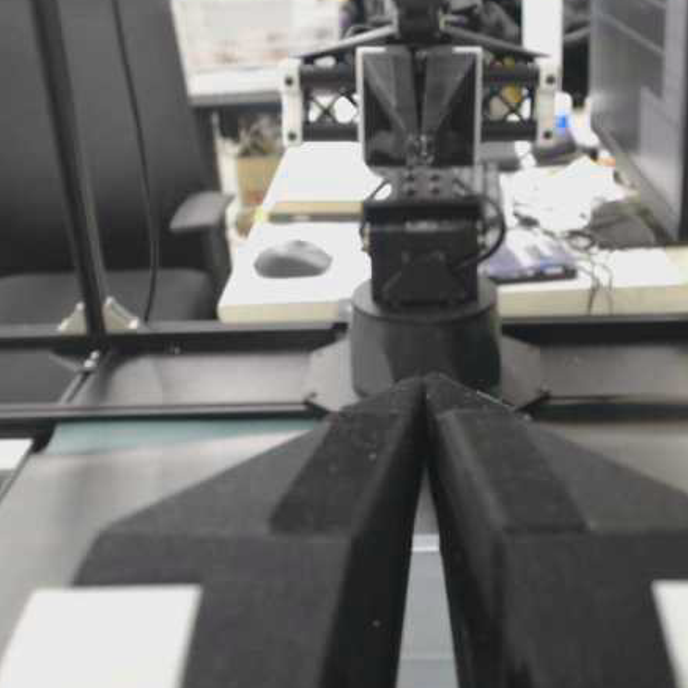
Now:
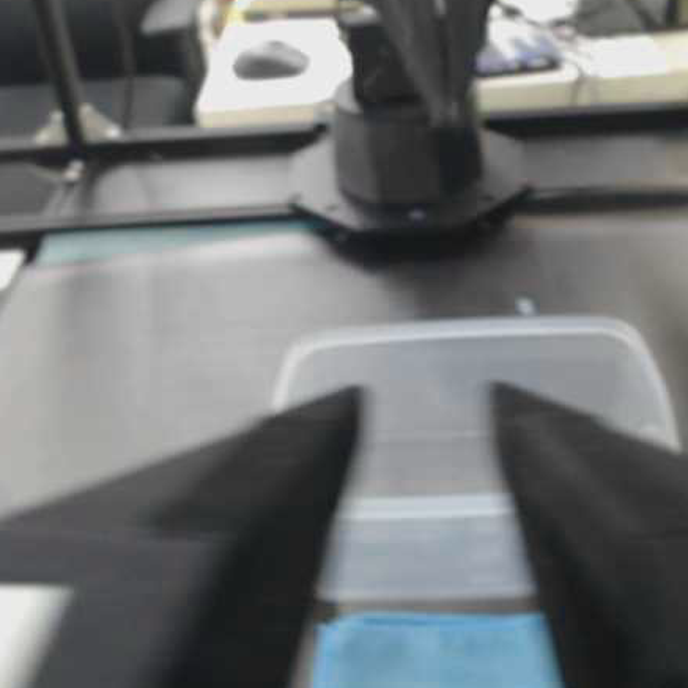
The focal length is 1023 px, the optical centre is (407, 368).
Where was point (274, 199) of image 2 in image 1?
[290, 396]
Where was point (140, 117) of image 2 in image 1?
[162, 311]
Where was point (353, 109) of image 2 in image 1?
[371, 311]
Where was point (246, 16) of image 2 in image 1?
[271, 217]
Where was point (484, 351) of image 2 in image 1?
hidden
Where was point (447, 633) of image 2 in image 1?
out of view
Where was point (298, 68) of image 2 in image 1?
[321, 268]
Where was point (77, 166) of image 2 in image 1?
[96, 355]
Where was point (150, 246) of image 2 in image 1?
[162, 439]
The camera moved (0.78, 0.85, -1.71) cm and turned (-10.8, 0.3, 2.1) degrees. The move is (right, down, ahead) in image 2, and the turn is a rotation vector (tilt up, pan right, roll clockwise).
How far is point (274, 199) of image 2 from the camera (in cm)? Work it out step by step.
Match in image 1: (290, 396)
Lens distortion: small
With the camera's turn undone = (290, 396) rotated by (10.8, -0.3, -2.1) degrees = (281, 206)
Parallax in x = 281 − 274 = 7 px, too small to triangulate
Depth ≈ 83.0 cm
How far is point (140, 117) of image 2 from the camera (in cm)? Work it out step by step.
Match in image 1: (162, 311)
Lens distortion: small
With the camera's turn undone = (162, 311) rotated by (10.8, -0.3, -2.1) degrees = (144, 123)
Parallax in y = 123 − 117 = 6 px, too small to triangulate
Depth ≈ 147.8 cm
